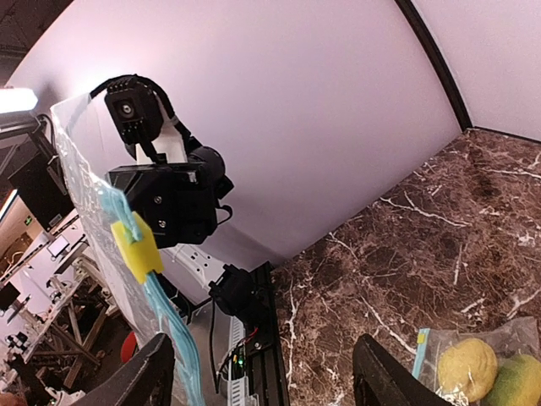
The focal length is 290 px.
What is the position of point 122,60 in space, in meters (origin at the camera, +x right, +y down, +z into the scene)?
(-0.345, -0.354, 0.601)

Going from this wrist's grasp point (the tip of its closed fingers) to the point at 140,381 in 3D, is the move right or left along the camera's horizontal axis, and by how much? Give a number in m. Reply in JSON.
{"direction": "left", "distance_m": 0.034}

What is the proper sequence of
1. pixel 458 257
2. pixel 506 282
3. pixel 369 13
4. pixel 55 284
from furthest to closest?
pixel 55 284 > pixel 369 13 > pixel 458 257 > pixel 506 282

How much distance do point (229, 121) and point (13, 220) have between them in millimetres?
4677

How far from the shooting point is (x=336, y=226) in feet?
2.558

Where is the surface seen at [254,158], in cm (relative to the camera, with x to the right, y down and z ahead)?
(-2.1, -11.1, 70.7)

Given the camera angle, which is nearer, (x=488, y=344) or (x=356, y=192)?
(x=488, y=344)

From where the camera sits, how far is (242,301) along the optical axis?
1.816 feet

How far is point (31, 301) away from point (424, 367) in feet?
14.047

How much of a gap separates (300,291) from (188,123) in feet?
1.549

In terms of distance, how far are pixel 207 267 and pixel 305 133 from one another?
0.393m

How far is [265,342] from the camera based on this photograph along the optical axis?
0.537 m

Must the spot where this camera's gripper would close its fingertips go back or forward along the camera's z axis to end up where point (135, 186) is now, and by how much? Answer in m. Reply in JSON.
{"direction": "forward", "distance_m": 0.118}

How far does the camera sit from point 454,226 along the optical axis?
46.2 centimetres

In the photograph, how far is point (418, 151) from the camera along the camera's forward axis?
28.62 inches

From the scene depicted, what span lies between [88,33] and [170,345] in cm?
79.8

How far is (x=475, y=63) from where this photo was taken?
0.519 meters

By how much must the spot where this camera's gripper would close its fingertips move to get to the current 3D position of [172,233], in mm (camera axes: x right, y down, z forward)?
(-78, -26, 147)

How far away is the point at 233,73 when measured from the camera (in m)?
0.637

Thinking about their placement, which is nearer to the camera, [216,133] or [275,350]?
[275,350]

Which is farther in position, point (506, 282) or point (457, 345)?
point (506, 282)

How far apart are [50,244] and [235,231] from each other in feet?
13.073

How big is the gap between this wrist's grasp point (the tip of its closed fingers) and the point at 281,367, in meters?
0.448

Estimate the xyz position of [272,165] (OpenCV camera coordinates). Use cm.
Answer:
(2.5, -9.5, 71.5)

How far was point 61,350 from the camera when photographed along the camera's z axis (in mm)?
2581

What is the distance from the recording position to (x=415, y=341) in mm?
348

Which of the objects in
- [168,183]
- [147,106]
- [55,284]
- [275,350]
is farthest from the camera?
[55,284]
